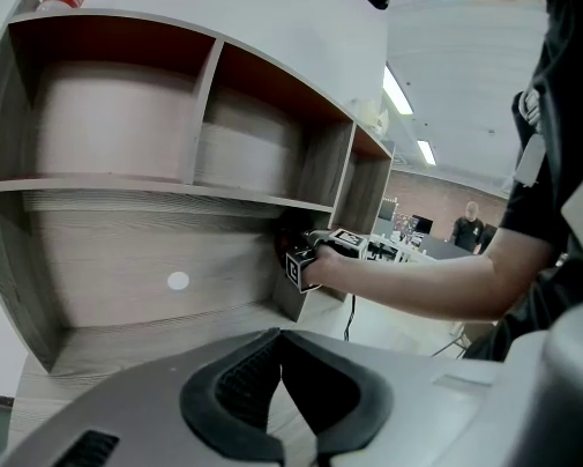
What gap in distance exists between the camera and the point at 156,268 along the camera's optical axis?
0.308 metres

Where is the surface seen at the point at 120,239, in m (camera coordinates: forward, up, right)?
(0.245, -0.008, -0.326)

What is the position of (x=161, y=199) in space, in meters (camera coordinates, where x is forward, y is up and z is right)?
(0.269, 0.066, -0.238)

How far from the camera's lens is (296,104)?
13.27 inches

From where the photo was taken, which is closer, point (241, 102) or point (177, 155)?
point (177, 155)

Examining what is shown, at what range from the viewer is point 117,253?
24.6 centimetres

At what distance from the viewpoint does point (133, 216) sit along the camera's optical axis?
0.826ft

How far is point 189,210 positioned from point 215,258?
13.4 centimetres

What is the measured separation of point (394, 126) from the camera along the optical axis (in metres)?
2.655

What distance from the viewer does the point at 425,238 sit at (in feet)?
6.794

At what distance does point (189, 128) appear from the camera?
18.9cm

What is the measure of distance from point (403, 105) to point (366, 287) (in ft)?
8.312

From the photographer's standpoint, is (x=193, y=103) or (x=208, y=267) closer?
(x=193, y=103)

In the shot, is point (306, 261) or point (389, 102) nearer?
point (306, 261)

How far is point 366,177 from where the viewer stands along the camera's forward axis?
60.1cm

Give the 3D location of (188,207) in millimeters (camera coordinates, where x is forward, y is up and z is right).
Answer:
(312, 54, -204)

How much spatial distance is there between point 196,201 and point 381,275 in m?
0.353

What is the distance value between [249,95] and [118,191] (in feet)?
1.057

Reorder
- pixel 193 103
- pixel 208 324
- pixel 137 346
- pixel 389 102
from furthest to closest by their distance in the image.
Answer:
pixel 389 102, pixel 208 324, pixel 137 346, pixel 193 103

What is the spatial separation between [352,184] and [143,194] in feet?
2.110

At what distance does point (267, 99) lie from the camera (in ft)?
1.095

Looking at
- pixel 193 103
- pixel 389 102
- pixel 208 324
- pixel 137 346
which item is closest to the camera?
pixel 193 103

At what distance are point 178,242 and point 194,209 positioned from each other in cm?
8.0
